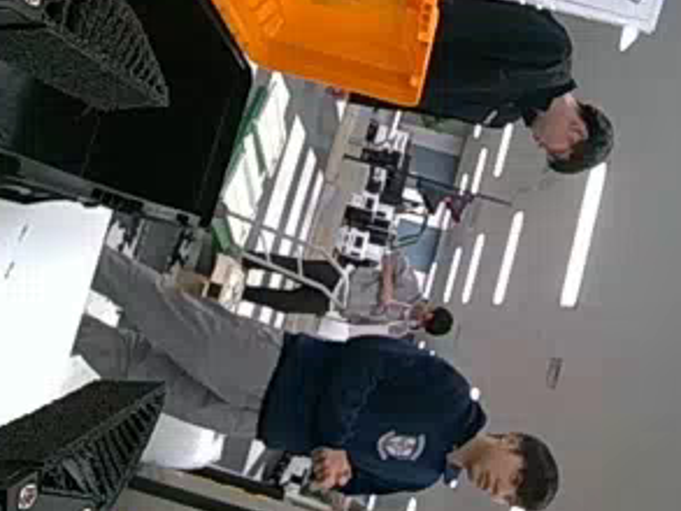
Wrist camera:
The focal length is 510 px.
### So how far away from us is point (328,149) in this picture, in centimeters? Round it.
654cm

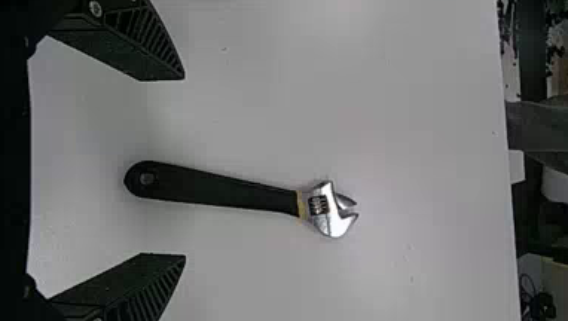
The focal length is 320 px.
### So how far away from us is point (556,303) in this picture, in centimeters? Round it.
193cm

